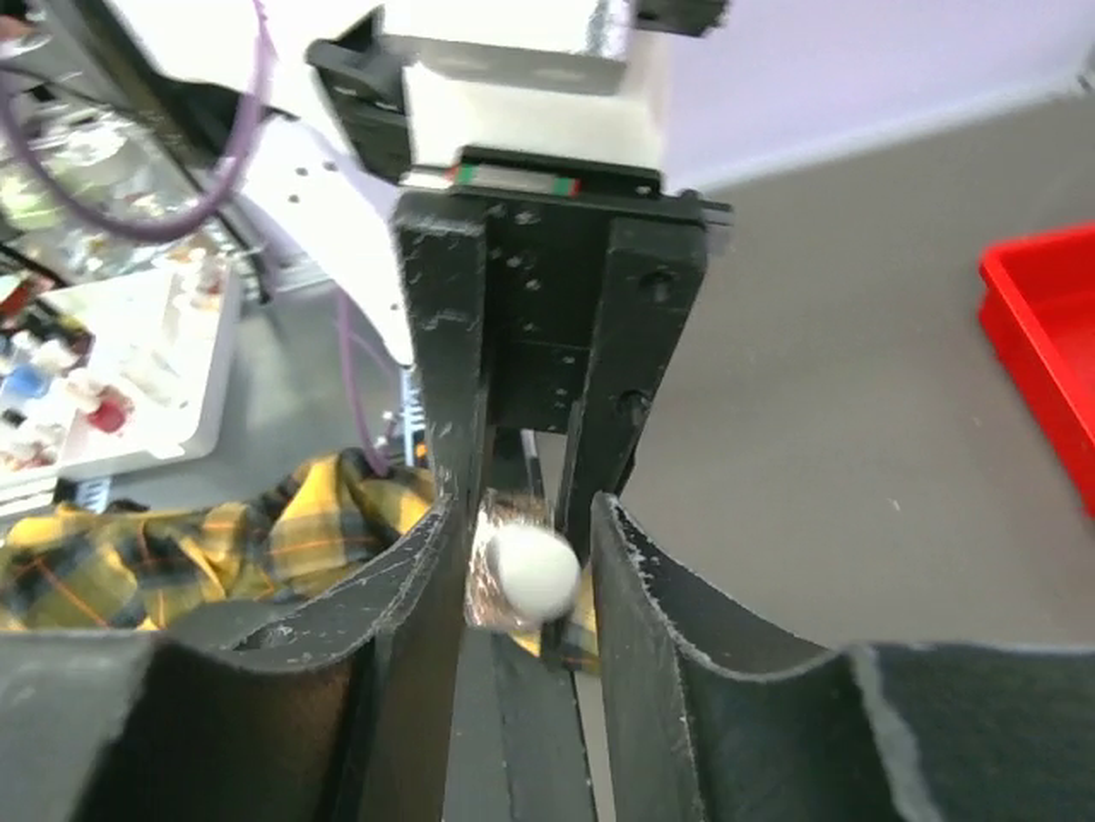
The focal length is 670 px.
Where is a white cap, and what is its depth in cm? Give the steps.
Pixel: (534, 564)
Edge pixels: (498, 585), (574, 552)
Span in the image = sqrt((574 - 498)^2 + (585 - 552)^2) = 83 px
Physical span: about 2.2 cm
Distance = focal length * physical span / span in the image = 670 * 2.2 / 83 = 17.8 cm
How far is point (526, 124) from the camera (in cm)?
15.1
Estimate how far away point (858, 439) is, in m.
0.58
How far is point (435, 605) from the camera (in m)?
0.10
